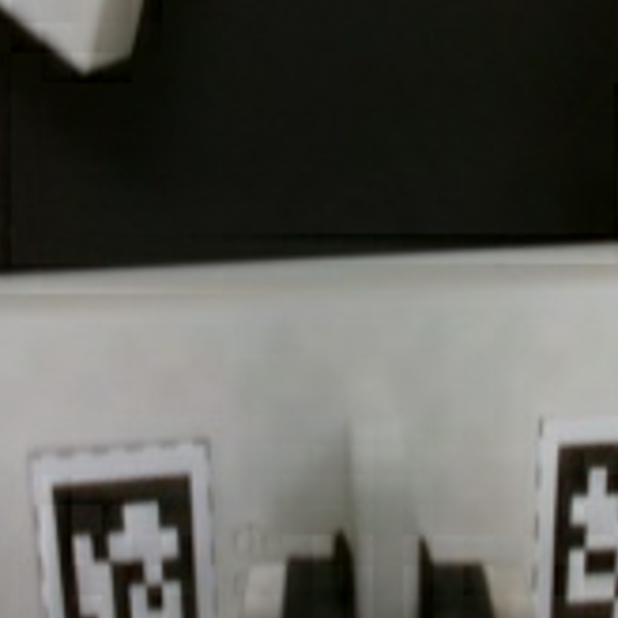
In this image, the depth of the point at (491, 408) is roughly 10.7 centimetres.
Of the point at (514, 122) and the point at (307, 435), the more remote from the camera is the point at (514, 122).
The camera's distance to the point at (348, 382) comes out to 10.7 centimetres.
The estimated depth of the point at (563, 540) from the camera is 11.0 centimetres.
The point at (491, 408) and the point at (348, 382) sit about 2.6 centimetres from each other.
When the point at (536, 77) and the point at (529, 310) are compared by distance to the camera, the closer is the point at (529, 310).
